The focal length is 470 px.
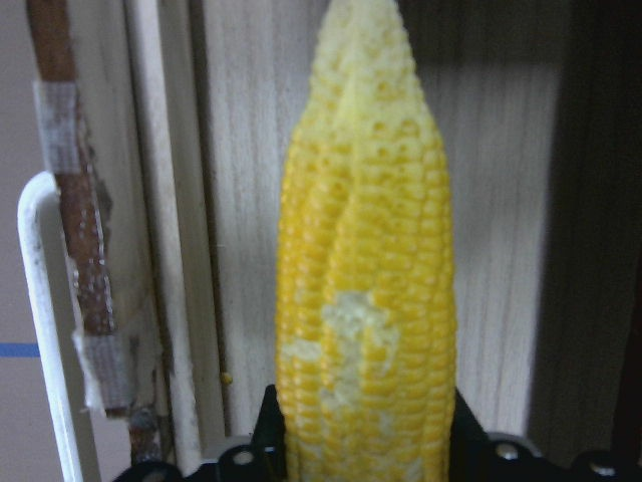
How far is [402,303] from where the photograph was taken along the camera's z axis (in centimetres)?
11.1

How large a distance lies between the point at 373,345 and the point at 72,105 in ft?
0.290

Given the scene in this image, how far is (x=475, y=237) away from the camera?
19.0cm

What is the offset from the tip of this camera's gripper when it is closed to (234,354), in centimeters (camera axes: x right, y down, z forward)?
(-5.1, -0.9, 4.2)

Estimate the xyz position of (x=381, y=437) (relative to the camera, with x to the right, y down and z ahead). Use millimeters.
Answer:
(15, 49, 117)

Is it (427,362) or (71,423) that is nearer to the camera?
(427,362)

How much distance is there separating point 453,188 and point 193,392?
0.404 ft

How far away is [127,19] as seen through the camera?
0.422 ft

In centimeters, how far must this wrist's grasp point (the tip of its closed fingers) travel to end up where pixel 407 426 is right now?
4.5

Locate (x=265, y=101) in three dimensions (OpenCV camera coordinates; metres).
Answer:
(-0.022, -0.053, 0.176)

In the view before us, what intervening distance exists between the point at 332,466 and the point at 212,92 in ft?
0.436

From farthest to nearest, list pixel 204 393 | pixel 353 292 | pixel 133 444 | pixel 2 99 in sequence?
pixel 2 99, pixel 204 393, pixel 133 444, pixel 353 292

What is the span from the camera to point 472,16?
0.555ft

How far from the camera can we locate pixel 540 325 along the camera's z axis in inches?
7.86

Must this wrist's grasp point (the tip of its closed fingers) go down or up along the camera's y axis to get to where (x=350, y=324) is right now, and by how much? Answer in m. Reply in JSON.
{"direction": "up", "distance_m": 0.038}

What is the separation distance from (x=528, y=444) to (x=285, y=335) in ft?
0.215

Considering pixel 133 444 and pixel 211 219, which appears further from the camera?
pixel 211 219

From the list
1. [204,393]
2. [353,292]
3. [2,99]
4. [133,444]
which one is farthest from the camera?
[2,99]

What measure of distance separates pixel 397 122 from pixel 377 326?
0.048 metres

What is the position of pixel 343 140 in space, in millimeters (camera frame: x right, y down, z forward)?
(5, -23, 106)

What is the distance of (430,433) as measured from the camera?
0.395 ft

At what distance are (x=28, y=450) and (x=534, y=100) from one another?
0.385m

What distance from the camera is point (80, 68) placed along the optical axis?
0.342ft

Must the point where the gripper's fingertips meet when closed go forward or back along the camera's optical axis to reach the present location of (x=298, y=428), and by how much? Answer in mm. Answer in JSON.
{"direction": "back", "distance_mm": 39}

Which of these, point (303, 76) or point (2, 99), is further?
point (2, 99)

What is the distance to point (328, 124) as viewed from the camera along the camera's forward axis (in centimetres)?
10.7

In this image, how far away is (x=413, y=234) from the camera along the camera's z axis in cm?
10.9
